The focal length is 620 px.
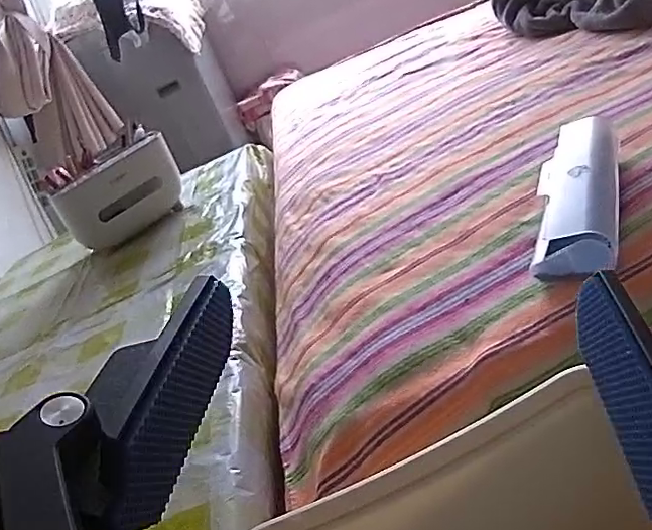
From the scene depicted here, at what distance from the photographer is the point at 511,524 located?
29.0cm

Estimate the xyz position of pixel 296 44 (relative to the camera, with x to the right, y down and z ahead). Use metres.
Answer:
(-0.144, -0.984, 2.676)

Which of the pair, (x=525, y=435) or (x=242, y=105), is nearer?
(x=525, y=435)

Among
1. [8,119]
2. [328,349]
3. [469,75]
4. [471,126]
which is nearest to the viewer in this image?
[328,349]

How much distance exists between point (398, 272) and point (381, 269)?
0.064 feet

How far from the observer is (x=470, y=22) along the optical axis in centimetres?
126.1

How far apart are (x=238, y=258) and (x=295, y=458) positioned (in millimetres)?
320

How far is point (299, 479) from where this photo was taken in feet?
1.221

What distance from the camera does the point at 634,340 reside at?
3.69 inches

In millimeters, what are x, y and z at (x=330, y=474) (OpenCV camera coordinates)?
(0, 123, 350)

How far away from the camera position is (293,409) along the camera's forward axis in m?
0.431

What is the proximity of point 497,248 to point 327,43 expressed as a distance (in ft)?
8.113

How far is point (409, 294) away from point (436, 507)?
0.170m

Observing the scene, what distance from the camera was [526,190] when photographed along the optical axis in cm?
46.3

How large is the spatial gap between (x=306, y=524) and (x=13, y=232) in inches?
61.00

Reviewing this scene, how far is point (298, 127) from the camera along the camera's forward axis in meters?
1.134

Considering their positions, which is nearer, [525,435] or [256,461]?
[525,435]

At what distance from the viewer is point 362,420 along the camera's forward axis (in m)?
0.354

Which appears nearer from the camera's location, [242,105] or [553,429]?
[553,429]

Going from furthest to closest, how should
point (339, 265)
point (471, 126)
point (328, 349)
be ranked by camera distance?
point (471, 126)
point (339, 265)
point (328, 349)

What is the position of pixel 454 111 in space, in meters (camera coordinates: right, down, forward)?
(0.159, -0.189, 0.738)

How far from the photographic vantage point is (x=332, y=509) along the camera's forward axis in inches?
11.39

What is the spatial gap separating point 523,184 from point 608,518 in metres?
0.279
